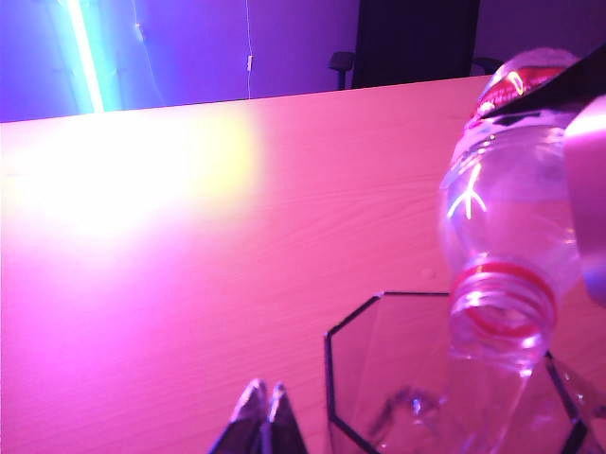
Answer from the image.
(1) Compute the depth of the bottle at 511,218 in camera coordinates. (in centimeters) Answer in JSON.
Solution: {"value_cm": 15.4}
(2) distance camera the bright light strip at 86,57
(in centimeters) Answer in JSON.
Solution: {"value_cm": 158.2}
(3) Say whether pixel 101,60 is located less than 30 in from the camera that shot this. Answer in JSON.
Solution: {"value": false}
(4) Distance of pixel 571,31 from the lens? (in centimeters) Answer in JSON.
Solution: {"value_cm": 232.6}
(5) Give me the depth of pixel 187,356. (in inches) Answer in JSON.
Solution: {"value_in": 10.6}
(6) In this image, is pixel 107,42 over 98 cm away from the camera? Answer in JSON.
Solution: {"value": true}
